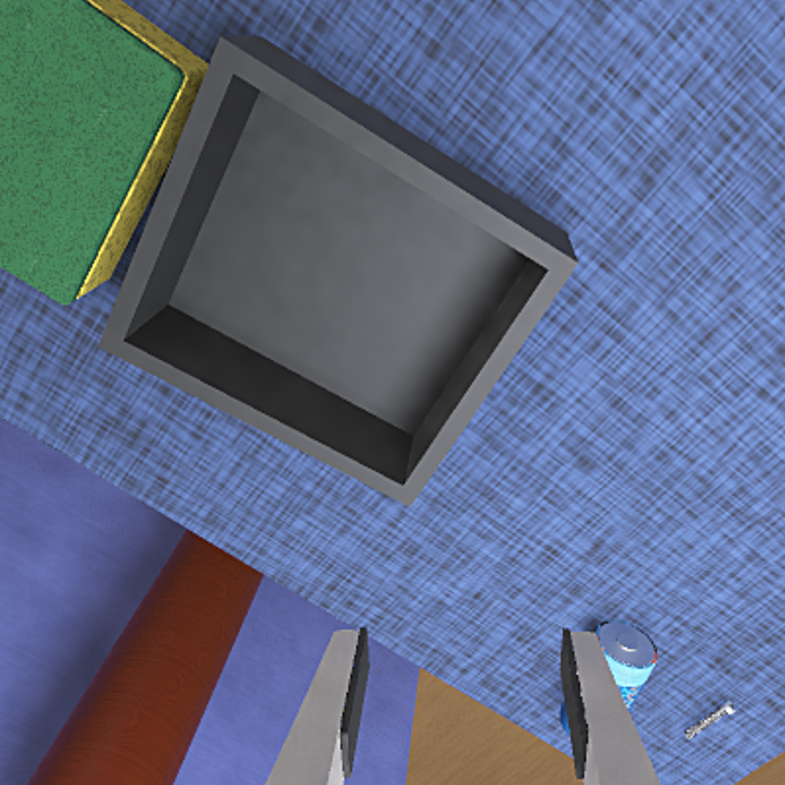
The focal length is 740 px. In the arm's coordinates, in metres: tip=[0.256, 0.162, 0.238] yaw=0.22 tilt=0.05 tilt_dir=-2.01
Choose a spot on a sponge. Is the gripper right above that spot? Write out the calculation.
Sponge: pixel (50, 122)
Where the gripper would land: (481, 331)
Offset right in the picture ≈ -0.147 m
Offset up in the picture ≈ 0.084 m
Picture right, in the arm's axes = (cos(yaw), sin(yaw)) = (cos(0.22), sin(0.22)) = (0.976, 0.218)
Picture up, in the arm's axes = (-sin(yaw), cos(yaw)) = (-0.218, 0.976)
Move = offset right × picture right + offset up × picture up = -0.147 × (0.976, 0.218) + 0.084 × (-0.218, 0.976) = (-0.162, 0.050) m
Goal = tip + move = (0.256, 0.162) + (-0.162, 0.050) = (0.094, 0.212) m
Length of the move = √((-0.162)² + 0.050²) = 0.170 m
Lined up (within 0.02 m)? 0.170 ≥ 0.02, so no
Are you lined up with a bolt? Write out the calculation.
Bolt: pixel (711, 719)
Where the gripper would land: (481, 331)
Offset right in the picture ≈ 0.134 m
Offset up in the picture ≈ -0.227 m
Picture right, in the arm's axes = (cos(yaw), sin(yaw)) = (cos(0.22), sin(0.22)) = (0.976, 0.218)
Picture up, in the arm's axes = (-sin(yaw), cos(yaw)) = (-0.218, 0.976)
Move = offset right × picture right + offset up × picture up = 0.134 × (0.976, 0.218) + (-0.227) × (-0.218, 0.976) = (0.180, -0.192) m
Goal = tip + move = (0.256, 0.162) + (0.180, -0.192) = (0.436, -0.030) m
Length of the move = √(0.180² + (-0.192)²) = 0.263 m
Lined up (within 0.02 m)? 0.263 ≥ 0.02, so no
